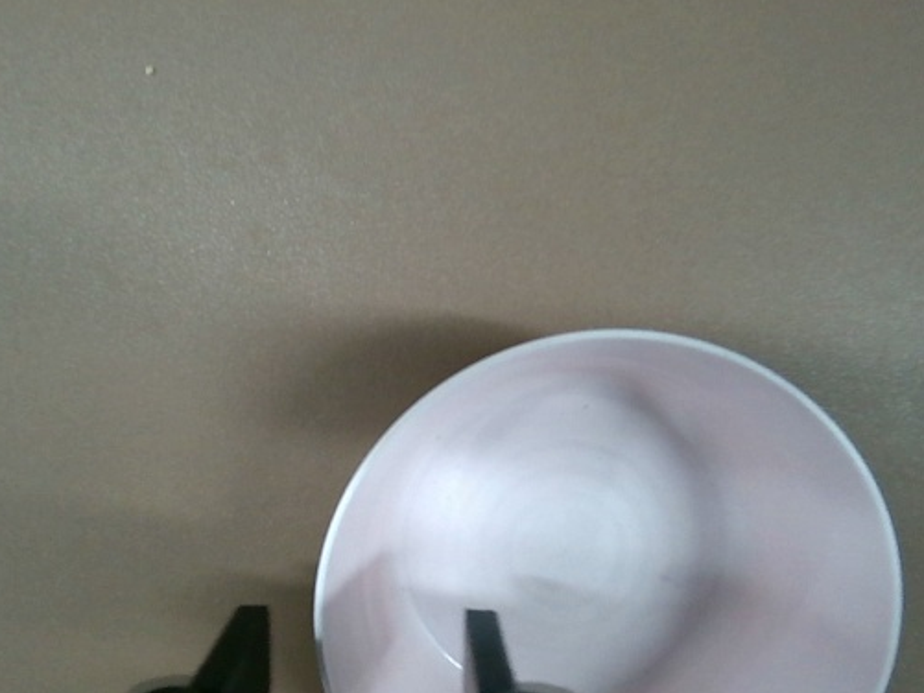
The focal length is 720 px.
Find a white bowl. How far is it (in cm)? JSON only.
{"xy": [668, 526], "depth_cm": 18.1}
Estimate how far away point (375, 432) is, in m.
0.183
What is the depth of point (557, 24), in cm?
17.0
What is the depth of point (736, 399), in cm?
15.0
